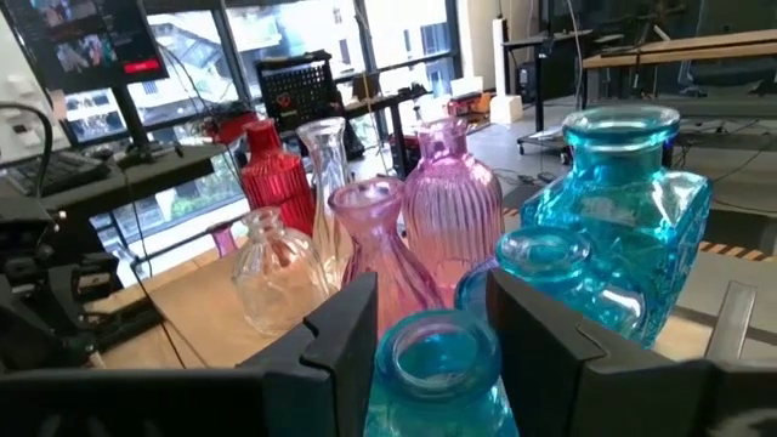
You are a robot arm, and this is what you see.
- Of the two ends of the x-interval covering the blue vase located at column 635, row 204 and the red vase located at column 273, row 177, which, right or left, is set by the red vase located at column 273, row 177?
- Left.
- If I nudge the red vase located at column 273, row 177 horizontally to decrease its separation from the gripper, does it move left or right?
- Right.
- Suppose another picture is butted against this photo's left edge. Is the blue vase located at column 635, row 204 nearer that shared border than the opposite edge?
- No.
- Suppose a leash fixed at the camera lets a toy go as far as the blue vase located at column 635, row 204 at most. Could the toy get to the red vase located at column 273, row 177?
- No.
